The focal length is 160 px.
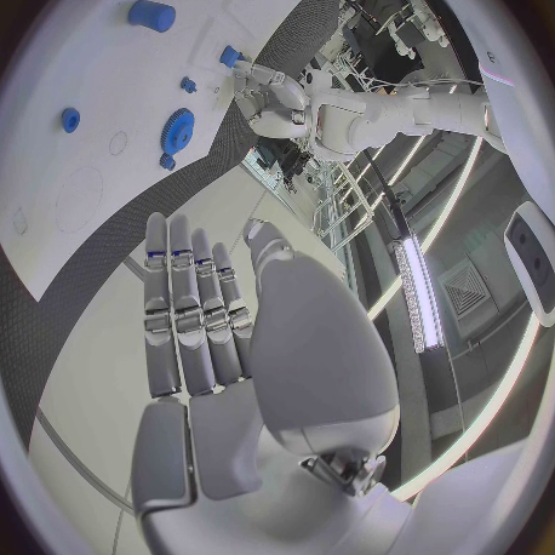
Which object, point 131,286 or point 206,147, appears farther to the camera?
point 131,286

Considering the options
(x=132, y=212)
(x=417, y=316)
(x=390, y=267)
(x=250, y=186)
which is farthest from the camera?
(x=390, y=267)

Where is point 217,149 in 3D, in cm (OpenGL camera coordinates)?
(-16.8, 29.1, -39.4)

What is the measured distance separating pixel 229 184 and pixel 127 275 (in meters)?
0.92

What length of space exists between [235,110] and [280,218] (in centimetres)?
111.3

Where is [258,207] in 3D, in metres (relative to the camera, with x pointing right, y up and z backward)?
(-0.157, 0.471, -1.336)

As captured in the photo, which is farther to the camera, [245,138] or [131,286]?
[131,286]

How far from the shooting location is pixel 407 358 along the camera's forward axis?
1854 mm

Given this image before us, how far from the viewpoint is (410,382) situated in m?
1.68

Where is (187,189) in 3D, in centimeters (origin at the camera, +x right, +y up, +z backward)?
(-25.1, 19.8, -39.3)

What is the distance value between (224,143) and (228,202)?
2.824 ft

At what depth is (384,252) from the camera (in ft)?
8.84

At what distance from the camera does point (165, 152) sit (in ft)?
0.61

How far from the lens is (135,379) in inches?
27.63

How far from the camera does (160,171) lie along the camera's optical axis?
22.1cm

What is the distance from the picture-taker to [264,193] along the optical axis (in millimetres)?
1354

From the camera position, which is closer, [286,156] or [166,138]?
[166,138]

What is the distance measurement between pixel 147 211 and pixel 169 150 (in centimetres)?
13.7

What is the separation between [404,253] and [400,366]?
218.0 centimetres

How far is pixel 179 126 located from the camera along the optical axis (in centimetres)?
17.4

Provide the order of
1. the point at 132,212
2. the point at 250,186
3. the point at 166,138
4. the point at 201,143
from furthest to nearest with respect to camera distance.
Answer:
the point at 250,186 > the point at 201,143 > the point at 132,212 > the point at 166,138

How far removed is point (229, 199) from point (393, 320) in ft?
9.00

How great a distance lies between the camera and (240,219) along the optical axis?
1.27 m
